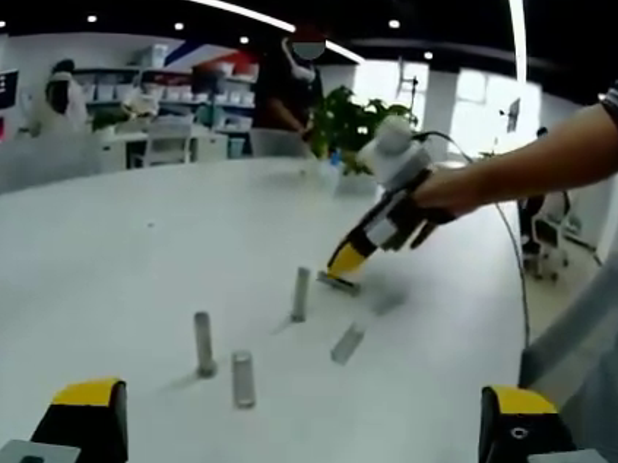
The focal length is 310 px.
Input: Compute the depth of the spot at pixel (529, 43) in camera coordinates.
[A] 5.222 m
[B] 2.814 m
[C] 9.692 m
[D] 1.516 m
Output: [B] 2.814 m
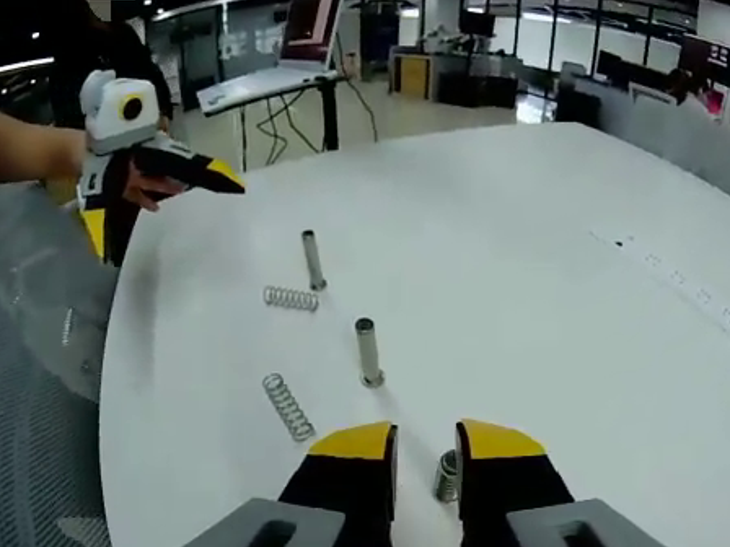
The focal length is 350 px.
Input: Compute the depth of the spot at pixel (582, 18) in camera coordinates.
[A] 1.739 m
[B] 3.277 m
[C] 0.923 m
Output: [B] 3.277 m
